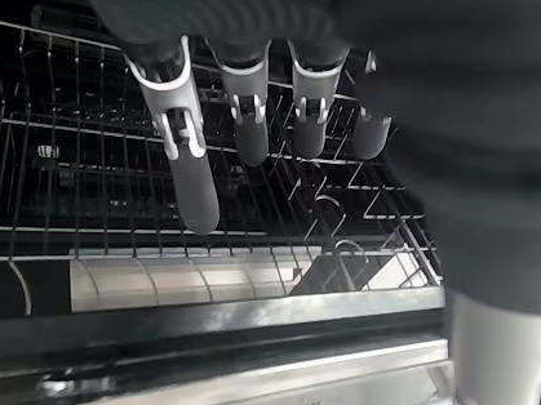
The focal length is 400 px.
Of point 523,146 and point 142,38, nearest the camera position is point 523,146.
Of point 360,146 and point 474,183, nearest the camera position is point 474,183.
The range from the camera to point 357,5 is six centimetres.
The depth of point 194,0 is seven centimetres.
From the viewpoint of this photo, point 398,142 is seven centimetres away.
